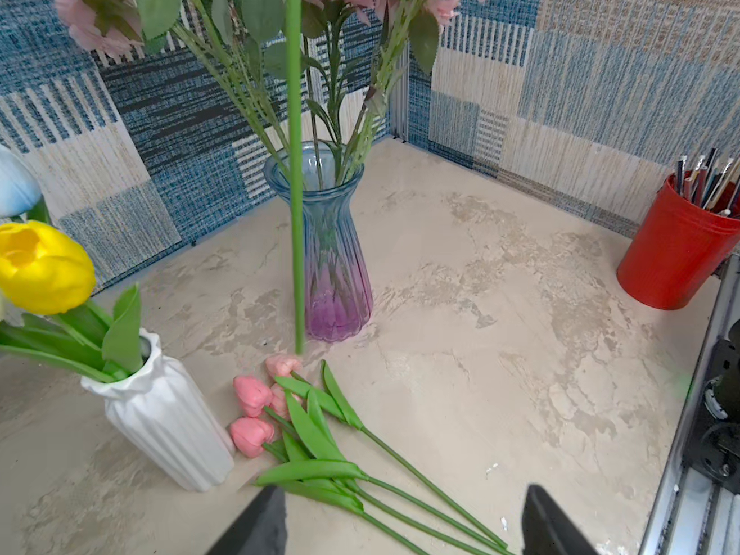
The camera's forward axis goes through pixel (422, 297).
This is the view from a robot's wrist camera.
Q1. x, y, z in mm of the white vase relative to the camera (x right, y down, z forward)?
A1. [-187, 82, 282]

